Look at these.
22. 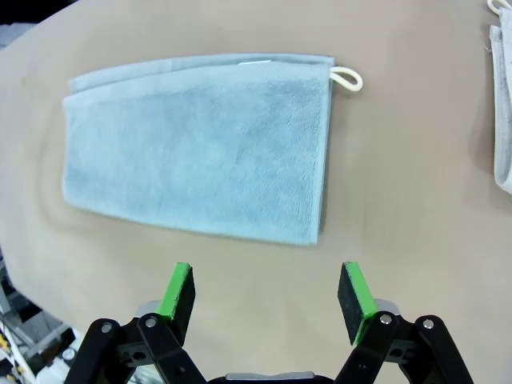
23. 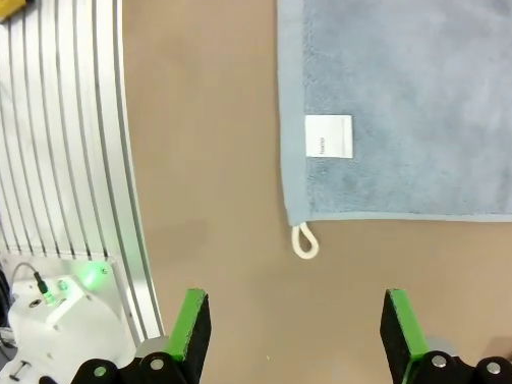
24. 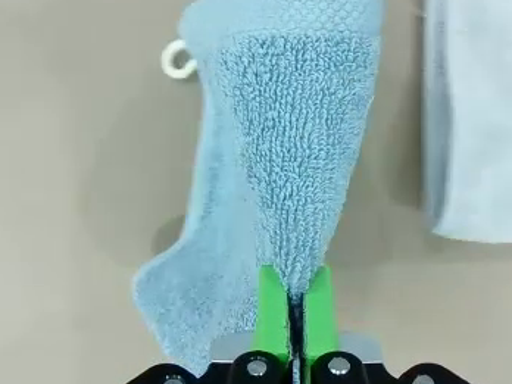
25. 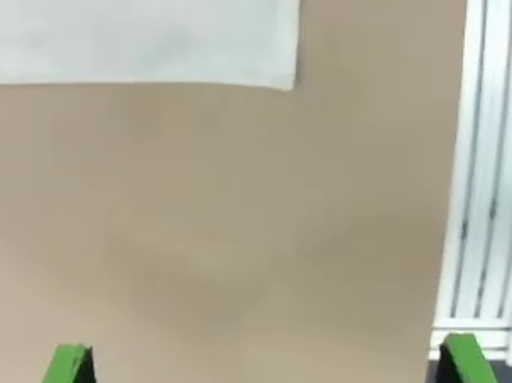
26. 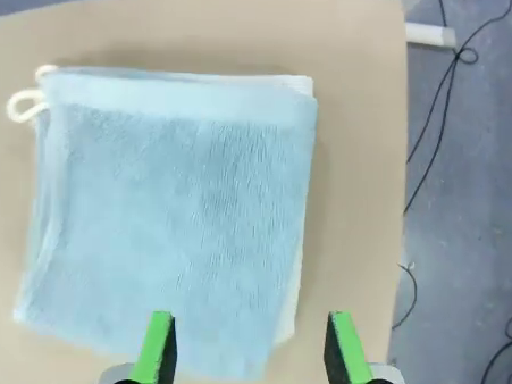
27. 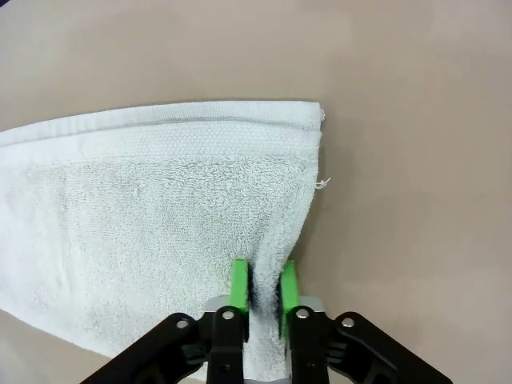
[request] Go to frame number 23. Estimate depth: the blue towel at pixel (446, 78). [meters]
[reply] 0.236 m
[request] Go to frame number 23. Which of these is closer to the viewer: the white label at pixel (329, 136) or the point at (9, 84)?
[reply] The white label at pixel (329, 136)
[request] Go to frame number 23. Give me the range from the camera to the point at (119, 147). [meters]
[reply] 0.435 m
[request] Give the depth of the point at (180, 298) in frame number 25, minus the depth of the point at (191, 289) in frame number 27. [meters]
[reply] 0.391 m
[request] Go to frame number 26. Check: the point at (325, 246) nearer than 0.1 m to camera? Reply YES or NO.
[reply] NO
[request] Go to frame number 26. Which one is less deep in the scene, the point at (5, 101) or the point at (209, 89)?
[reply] The point at (209, 89)
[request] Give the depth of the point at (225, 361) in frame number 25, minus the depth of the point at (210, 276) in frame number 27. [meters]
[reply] 0.416 m
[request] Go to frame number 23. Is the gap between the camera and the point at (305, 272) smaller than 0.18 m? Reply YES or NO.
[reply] NO
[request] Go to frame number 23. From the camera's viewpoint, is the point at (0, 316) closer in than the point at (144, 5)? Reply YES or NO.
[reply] NO
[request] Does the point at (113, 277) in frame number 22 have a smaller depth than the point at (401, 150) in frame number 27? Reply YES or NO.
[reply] NO
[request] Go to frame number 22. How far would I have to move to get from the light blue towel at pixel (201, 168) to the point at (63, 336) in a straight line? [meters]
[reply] 2.070 m
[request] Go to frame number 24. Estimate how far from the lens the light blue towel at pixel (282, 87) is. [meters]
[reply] 0.126 m
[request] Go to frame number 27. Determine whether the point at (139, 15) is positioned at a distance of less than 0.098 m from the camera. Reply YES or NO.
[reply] NO
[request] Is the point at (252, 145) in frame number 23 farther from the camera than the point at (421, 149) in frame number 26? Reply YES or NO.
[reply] NO
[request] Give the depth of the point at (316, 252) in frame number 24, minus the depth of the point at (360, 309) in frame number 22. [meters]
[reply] 0.033 m
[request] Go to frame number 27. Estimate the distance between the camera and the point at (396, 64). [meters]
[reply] 0.128 m
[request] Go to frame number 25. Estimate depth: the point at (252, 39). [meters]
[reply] 0.471 m
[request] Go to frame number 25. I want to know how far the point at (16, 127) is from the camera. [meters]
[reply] 0.516 m
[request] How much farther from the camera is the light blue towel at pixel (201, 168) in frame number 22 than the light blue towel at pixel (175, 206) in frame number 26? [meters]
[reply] 0.062 m
